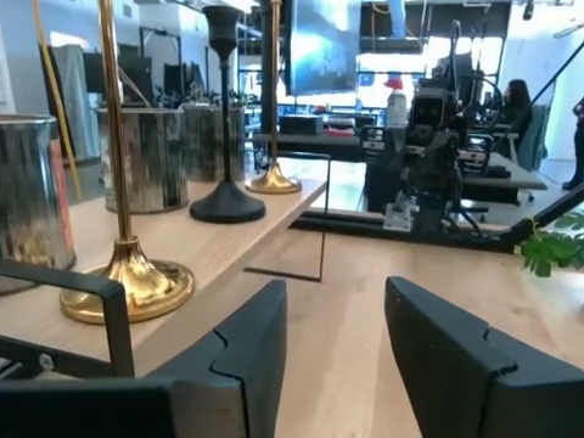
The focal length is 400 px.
[INFO] distance pixel x=562, y=133 to pixel x=583, y=99 (centimetres): 36
[INFO] measured distance pixel x=578, y=111 to pixel x=140, y=147 (centimetres): 479
[INFO] pixel x=254, y=331 z-depth (centimetres): 7
[INFO] farther one between pixel x=562, y=133 and pixel x=140, y=147: pixel x=562, y=133
[INFO] spatial distance pixel x=254, y=331 to pixel x=548, y=218 (centimetres): 74
[INFO] measured depth of pixel x=583, y=99 (centimetres): 386
[INFO] camera proximity pixel x=548, y=218 vs pixel x=512, y=180: pixel x=548, y=218
